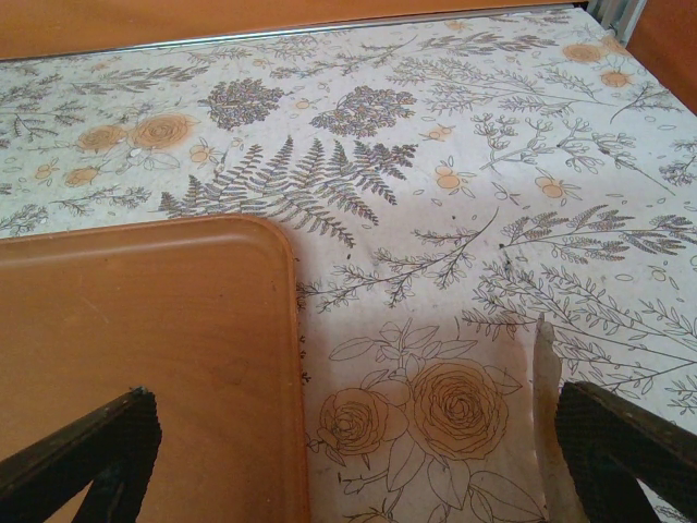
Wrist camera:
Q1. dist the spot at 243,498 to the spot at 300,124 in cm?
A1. 22.0 cm

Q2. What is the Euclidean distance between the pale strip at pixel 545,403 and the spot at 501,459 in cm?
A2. 2.8 cm

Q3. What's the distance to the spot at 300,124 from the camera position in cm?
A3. 28.1 cm

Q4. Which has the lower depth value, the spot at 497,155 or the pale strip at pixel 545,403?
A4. the pale strip at pixel 545,403

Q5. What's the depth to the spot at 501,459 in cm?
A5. 15.3 cm

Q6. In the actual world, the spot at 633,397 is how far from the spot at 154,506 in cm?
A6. 18.3 cm

